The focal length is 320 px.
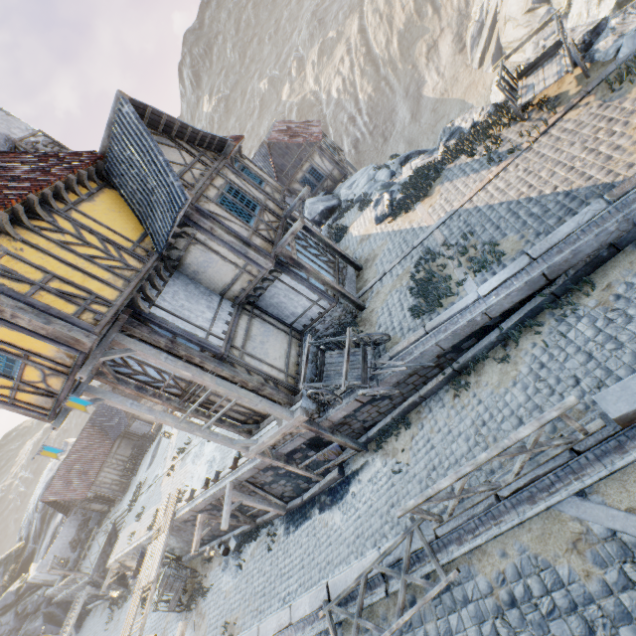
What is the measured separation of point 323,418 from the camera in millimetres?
10781

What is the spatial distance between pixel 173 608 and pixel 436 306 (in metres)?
21.0

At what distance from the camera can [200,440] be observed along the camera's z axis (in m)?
20.0

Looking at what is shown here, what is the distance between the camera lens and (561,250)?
6.95 meters

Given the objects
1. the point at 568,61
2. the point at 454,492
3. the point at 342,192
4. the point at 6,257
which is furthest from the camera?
the point at 342,192

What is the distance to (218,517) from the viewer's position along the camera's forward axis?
15055mm

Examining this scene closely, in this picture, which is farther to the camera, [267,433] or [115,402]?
[267,433]

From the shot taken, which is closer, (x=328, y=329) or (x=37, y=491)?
(x=328, y=329)

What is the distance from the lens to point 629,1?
1897 cm

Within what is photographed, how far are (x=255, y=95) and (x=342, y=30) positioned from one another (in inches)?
1081

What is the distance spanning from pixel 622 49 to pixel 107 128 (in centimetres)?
1443

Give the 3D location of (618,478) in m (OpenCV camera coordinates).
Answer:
(4.28, 2.28, 4.52)

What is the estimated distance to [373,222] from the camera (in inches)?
608

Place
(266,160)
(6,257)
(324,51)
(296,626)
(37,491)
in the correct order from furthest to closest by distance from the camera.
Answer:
1. (324,51)
2. (37,491)
3. (266,160)
4. (296,626)
5. (6,257)

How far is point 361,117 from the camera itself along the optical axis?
45.7 m

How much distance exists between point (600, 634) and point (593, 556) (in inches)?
32.2

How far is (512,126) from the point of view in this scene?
1062cm

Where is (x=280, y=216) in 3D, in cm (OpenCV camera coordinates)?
(-146, -400, 1248)

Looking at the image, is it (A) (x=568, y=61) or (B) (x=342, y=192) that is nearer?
(A) (x=568, y=61)

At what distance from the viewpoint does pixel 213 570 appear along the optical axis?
17.7 m

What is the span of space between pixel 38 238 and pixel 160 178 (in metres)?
3.38

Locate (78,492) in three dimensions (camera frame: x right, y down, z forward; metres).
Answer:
(-21.56, 15.66, 28.56)

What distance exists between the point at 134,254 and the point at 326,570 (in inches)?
490
